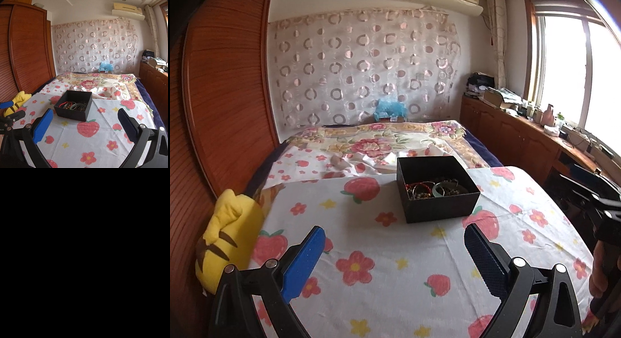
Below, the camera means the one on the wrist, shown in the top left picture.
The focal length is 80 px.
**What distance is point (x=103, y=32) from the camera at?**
approximately 1.66 m

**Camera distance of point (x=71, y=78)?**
approximately 1.38 m

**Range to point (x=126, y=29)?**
approximately 1.43 m

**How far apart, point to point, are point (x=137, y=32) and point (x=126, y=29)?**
approximately 0.32 m

